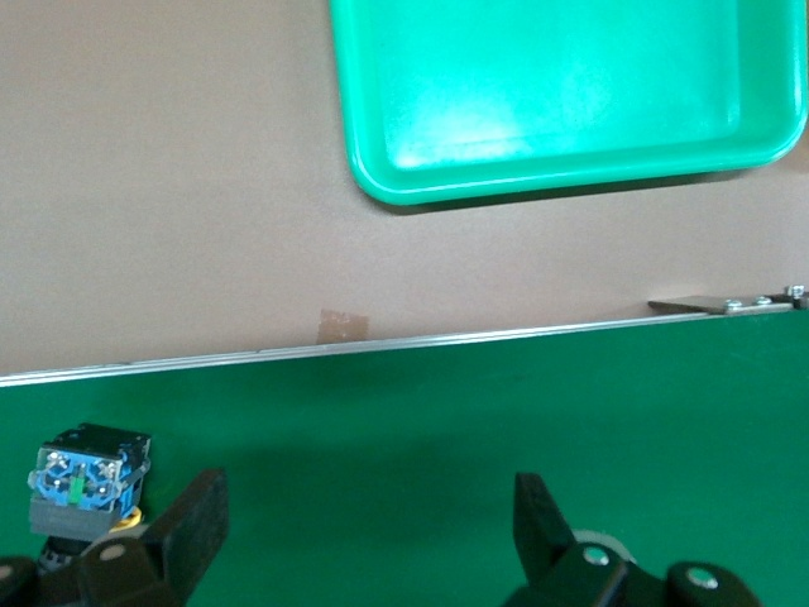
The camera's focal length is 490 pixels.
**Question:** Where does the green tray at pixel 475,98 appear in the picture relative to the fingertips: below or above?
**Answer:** above

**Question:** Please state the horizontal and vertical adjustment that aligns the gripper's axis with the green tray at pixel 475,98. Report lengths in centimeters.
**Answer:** right: 5.2 and up: 16.6

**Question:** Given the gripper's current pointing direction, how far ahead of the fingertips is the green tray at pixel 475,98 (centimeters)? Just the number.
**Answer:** 14.1

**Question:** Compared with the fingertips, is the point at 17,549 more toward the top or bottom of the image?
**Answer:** bottom

